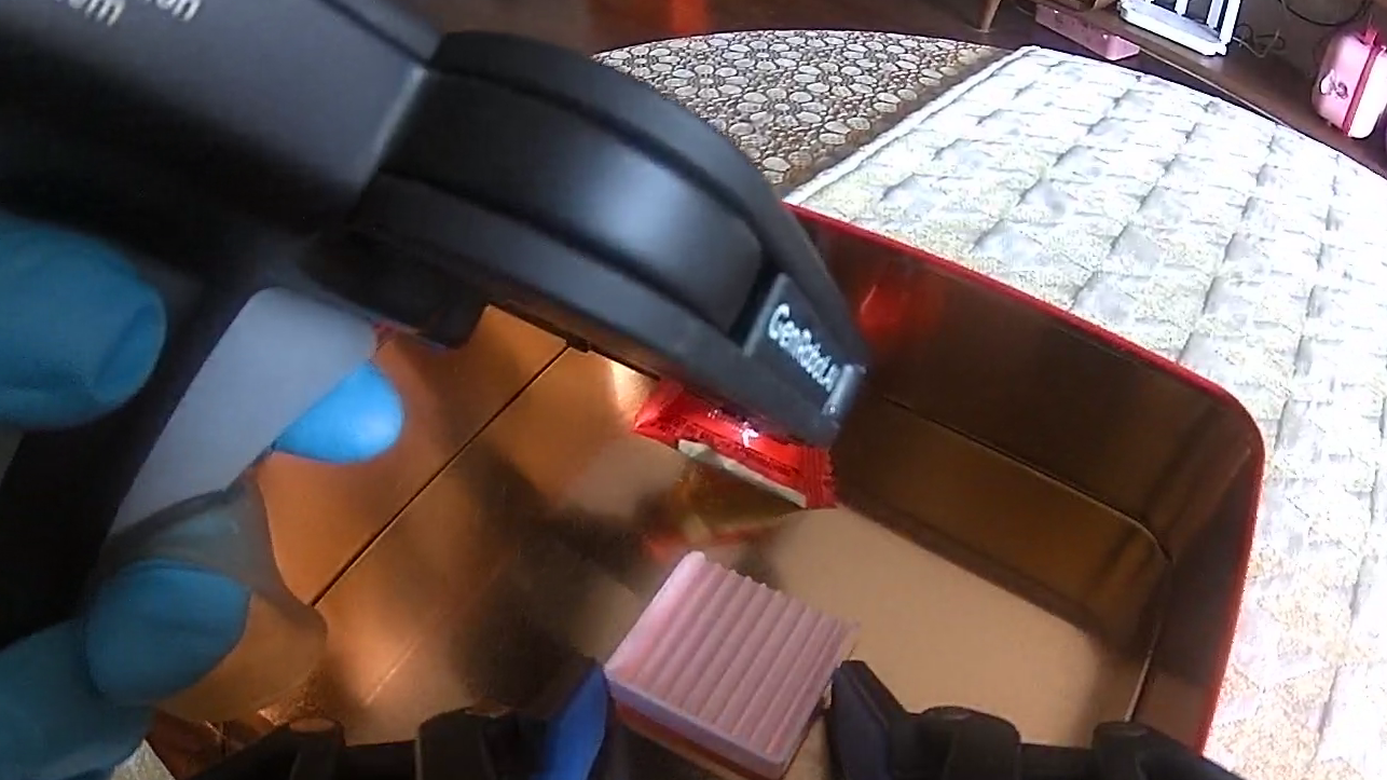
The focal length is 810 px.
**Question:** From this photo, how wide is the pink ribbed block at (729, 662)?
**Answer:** Approximately 4.2cm.

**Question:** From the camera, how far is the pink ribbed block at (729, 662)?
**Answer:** Approximately 16.8cm.

